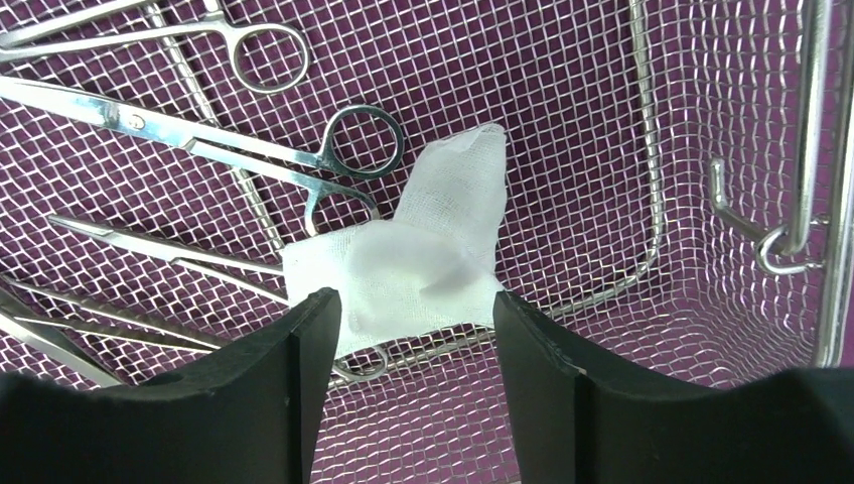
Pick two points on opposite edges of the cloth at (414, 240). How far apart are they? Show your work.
Physical span ≈ 8.7 cm
Edge pixels: (283, 267), (499, 223)
Apparent span = √((499 − 283)² + (267 − 223)²) = 220 px
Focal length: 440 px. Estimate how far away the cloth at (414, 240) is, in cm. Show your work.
Distance from the camera = focal length × physical span / apparent span = 440 × 8.7 / 220 = 17.4 cm
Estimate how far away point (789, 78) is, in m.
0.120
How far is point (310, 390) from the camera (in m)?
0.111
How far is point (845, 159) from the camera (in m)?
0.108
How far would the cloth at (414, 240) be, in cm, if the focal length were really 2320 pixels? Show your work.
Distance from the camera = focal length × physical span / apparent span = 2320 × 8.7 / 220 = 91.7 cm
